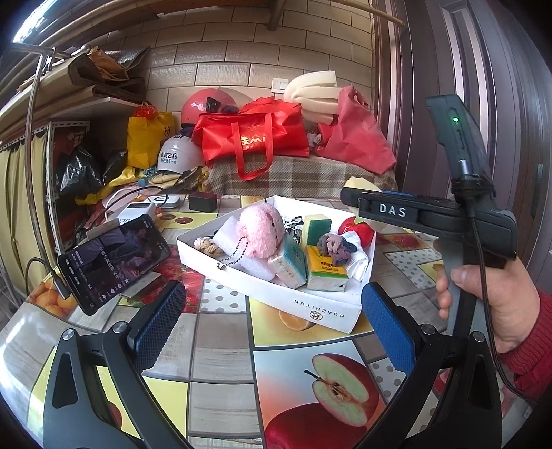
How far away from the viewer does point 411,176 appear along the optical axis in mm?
755

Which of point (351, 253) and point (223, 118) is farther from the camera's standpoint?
point (223, 118)

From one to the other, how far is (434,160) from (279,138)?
2.368ft

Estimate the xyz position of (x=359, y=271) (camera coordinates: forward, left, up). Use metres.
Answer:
(0.280, -0.122, -0.064)

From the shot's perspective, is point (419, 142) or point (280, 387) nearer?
point (280, 387)

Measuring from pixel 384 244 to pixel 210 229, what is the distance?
35.1cm

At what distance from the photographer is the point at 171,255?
0.288m

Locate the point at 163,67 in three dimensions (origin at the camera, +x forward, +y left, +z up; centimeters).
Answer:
(77.7, 58.2, 83.9)

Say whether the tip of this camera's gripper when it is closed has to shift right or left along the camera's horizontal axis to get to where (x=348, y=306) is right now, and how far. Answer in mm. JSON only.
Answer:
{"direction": "right", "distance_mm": 72}

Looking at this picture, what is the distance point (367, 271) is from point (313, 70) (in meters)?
1.086

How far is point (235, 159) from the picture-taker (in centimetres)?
70.1

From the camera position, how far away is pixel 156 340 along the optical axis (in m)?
0.070

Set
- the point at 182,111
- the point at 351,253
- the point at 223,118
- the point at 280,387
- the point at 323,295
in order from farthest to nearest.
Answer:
the point at 182,111, the point at 223,118, the point at 351,253, the point at 323,295, the point at 280,387

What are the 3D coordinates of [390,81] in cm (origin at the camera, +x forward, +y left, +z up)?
(73.0, -55.9, 69.3)

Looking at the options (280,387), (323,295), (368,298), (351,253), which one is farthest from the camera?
(351,253)

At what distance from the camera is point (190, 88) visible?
857 millimetres

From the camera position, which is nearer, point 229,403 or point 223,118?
point 229,403

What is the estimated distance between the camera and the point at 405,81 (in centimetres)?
65.3

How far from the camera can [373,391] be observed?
130 mm

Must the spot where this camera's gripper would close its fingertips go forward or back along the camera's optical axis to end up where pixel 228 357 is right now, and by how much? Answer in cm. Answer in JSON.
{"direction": "forward", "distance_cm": 3.2}

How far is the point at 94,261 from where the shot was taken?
0.178 m

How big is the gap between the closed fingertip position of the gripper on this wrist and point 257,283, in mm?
94

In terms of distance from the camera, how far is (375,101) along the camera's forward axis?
34.25 inches

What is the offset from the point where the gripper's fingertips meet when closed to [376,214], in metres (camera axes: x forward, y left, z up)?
(0.011, -0.075, 0.043)

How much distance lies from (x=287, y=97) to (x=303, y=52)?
16.86 inches

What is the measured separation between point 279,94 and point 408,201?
1.036 meters

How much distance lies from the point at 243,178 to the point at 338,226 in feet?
1.291
